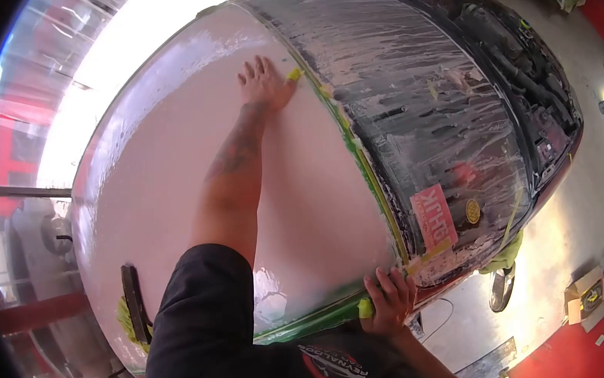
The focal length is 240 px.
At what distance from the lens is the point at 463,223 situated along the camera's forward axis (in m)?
0.458

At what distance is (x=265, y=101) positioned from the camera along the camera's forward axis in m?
0.418

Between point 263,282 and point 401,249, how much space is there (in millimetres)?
266

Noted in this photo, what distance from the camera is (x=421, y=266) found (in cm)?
41.4

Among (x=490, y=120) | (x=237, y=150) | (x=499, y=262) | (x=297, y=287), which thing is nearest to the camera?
(x=237, y=150)

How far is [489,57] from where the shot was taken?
0.796m

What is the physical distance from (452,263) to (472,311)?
1.733 metres

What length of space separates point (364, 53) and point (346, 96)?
0.189 metres

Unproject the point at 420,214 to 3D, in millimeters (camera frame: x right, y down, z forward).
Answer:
(237, 51, 433)

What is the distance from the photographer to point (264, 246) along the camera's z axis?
1.407 ft

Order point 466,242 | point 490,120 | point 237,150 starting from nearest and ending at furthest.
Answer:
point 237,150, point 466,242, point 490,120

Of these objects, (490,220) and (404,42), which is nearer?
(490,220)

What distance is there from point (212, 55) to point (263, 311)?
0.612 m

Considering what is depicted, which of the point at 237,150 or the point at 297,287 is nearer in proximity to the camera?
the point at 237,150

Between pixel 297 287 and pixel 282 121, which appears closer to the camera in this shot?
pixel 297 287

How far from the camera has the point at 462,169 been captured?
1.611ft

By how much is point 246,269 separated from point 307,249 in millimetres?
191

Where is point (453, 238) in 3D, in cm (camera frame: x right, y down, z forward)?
(33.6, 11.0, 44.5)

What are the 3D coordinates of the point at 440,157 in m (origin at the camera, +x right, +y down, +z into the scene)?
(0.321, -0.078, 0.482)

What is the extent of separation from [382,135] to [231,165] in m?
0.310

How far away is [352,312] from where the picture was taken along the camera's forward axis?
398mm

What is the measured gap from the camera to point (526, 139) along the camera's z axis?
678 mm

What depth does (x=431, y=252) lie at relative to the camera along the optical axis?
0.424 metres
